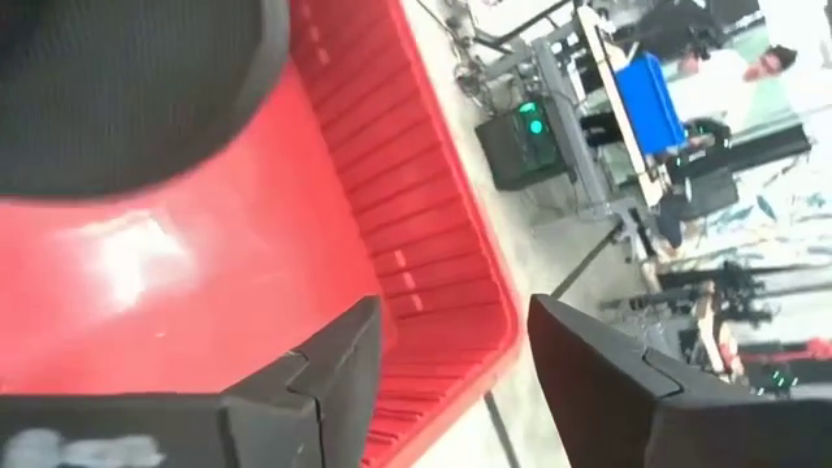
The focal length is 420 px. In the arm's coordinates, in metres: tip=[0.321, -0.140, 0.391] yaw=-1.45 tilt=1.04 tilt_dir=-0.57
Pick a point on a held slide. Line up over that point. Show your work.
Held slide: pixel (130, 90)
Going straight down, the gripper lands at: (87, 368)
Offset right in the picture ≈ -0.074 m (as if seen from straight overhead; perspective puts the point's pixel right of the landing spot)
Offset up in the picture ≈ 0.043 m
Picture right, in the arm's axes = (cos(yaw), sin(yaw)) = (cos(-1.45), sin(-1.45)) = (0.121, -0.993)
Picture up, in the arm's axes = (-sin(yaw), cos(yaw)) = (0.993, 0.121)
Move = offset right * picture right + offset up * picture up = -0.074 * (0.121, -0.993) + 0.043 * (0.993, 0.121) = (0.034, 0.079) m
Target = tip + move = (0.321, -0.140) + (0.034, 0.079) = (0.355, -0.061) m
Length of the move = sqrt(0.034^2 + 0.079^2) = 0.086 m
Lined up already (within 0.02 m)? 0.086 >= 0.02, so no
